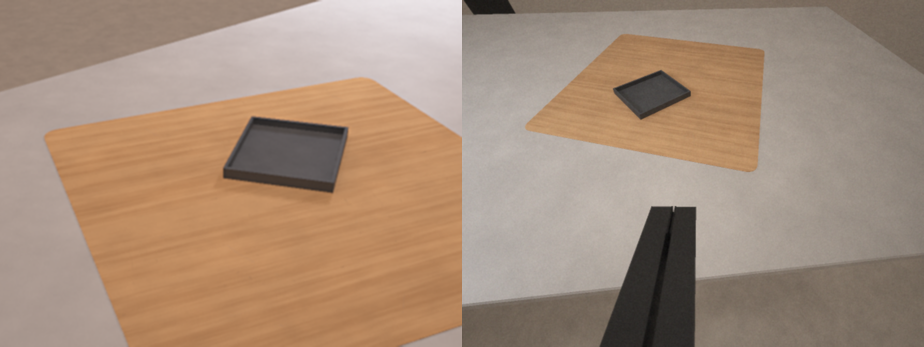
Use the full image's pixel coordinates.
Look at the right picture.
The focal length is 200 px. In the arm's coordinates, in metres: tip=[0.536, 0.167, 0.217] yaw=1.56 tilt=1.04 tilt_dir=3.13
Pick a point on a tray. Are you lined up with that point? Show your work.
Tray: at (651, 93)
Where the gripper would land if it went straight down: (682, 275)
Error right in the picture ≈ -0.080 m
Error up in the picture ≈ 0.324 m
Picture right, in the arm's axes = (cos(yaw), sin(yaw)) = (cos(1.56), sin(1.56)) = (0.011, 1.000)
Picture up, in the arm's axes = (-sin(yaw), cos(yaw)) = (-1.000, 0.011)
Move = error right × picture right + error up × picture up = -0.080 × (0.011, 1.000) + 0.324 × (-1.000, 0.011) = (-0.325, -0.076) m
Goal = tip + move = (0.536, 0.167) + (-0.325, -0.076) = (0.211, 0.091) m
Distance to move = √((-0.325)² + (-0.076)²) = 0.334 m
Lined up (within 0.02 m)? 0.334 ≥ 0.02, so no
